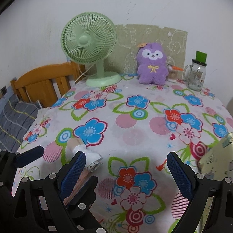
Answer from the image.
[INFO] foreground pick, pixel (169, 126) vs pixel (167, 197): Pixel (167, 197)
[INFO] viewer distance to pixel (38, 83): 699 mm
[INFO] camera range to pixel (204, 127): 232 mm
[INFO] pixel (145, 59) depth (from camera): 420 mm
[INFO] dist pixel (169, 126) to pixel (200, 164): 124 mm
